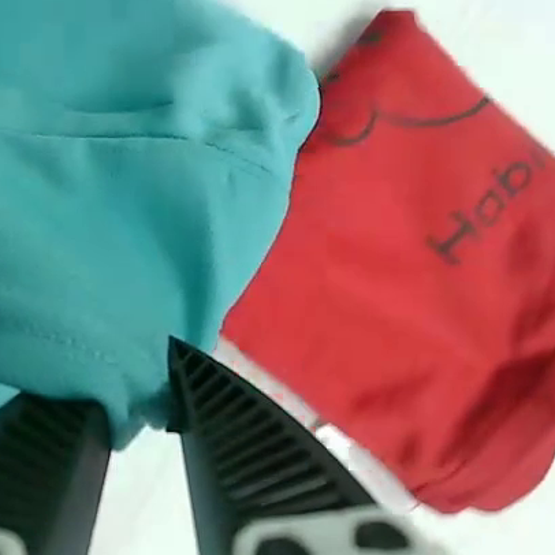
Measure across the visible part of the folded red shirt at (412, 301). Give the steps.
Real span ≈ 13.6 cm
Endpoints: (317, 414), (544, 146)
Apparent span = sqrt((544 - 317)^2 + (414 - 146)^2) = 351 px
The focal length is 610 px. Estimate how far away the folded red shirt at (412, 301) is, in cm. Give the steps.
Depth = focal length * real span / apparent span = 610 * 13.6 / 351 = 23.6 cm
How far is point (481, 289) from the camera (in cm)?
23.9
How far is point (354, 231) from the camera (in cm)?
22.1
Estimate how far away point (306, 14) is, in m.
0.23
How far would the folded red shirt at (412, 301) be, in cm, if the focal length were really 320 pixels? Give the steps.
Depth = focal length * real span / apparent span = 320 * 13.6 / 351 = 12.4 cm
